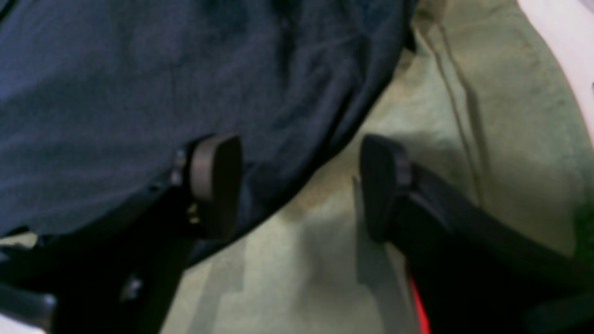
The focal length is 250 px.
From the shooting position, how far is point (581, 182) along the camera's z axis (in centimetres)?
11.4

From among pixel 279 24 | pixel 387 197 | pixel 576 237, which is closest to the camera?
pixel 387 197

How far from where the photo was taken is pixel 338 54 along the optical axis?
14.0cm

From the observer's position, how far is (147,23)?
0.550ft

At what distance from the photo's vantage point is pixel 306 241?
0.117 meters

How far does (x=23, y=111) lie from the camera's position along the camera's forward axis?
15.6 centimetres

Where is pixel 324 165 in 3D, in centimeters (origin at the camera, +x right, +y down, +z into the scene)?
(1.3, -0.1, 12.3)

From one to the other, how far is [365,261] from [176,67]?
6.10 inches

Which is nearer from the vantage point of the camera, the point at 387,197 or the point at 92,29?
the point at 387,197

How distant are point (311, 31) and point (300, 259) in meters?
0.125

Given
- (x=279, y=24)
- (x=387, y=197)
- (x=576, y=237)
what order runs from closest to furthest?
(x=387, y=197) < (x=576, y=237) < (x=279, y=24)

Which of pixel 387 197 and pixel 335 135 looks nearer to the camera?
pixel 387 197

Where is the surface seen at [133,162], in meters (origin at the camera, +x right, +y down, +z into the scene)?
(-0.090, -0.003, 0.139)

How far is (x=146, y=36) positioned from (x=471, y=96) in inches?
7.77

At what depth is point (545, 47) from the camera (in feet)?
0.412

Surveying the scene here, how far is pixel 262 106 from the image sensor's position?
5.20 inches

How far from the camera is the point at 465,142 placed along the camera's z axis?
122mm

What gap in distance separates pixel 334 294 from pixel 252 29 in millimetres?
153

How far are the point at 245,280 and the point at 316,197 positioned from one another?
0.188ft

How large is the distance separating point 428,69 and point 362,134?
5.2 cm

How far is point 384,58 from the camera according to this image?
0.134 meters

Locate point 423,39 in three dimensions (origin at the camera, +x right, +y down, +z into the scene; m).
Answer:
(0.067, -0.069, 0.136)

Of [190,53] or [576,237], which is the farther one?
[190,53]
